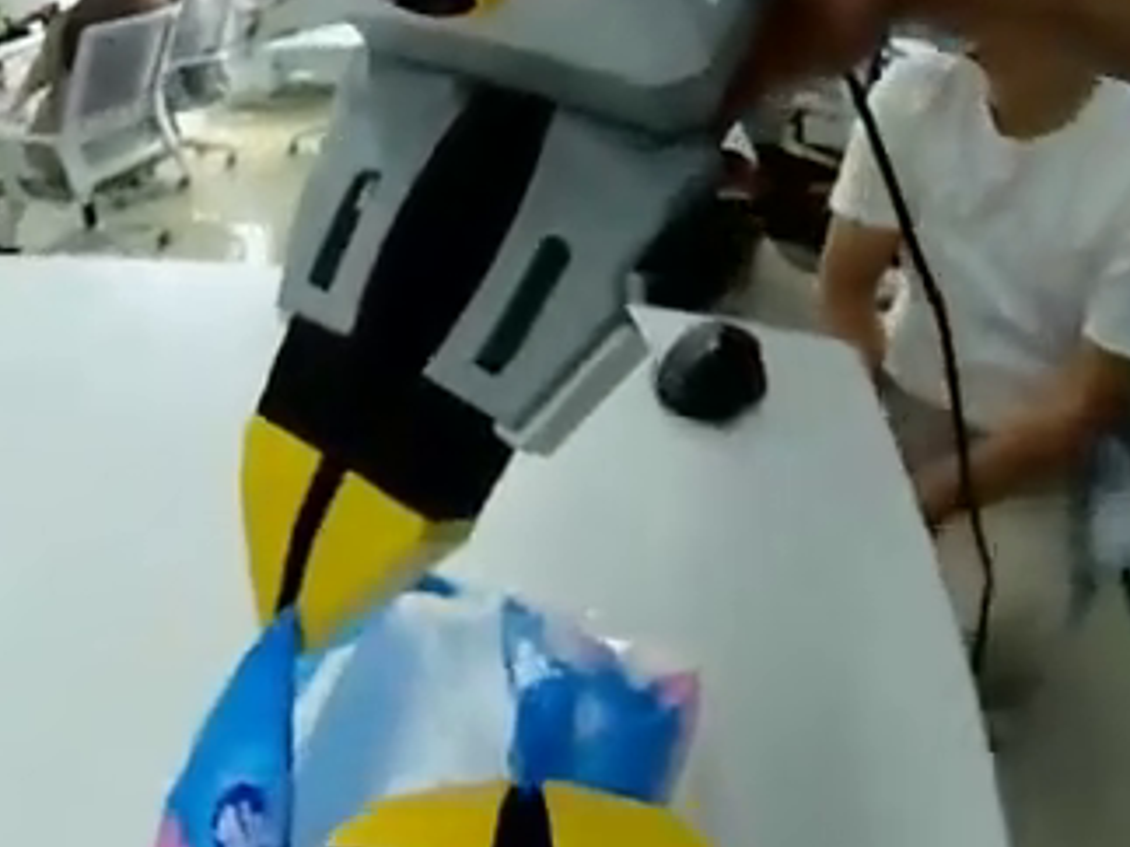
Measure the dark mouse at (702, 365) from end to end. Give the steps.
Physical span ≈ 6.3 cm
Endpoints: (677, 340), (747, 409)
Apparent span = √((747 − 677)² + (409 − 340)²) = 98 px
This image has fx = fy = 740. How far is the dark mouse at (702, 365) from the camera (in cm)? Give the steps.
Distance = focal length × physical span ÷ apparent span = 740 × 6.3 ÷ 98 = 47.6 cm
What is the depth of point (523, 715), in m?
0.142
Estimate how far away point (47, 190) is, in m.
1.805
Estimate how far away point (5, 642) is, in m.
0.279
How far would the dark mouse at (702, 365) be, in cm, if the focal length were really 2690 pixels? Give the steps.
Distance = focal length × physical span ÷ apparent span = 2690 × 6.3 ÷ 98 = 172.9 cm
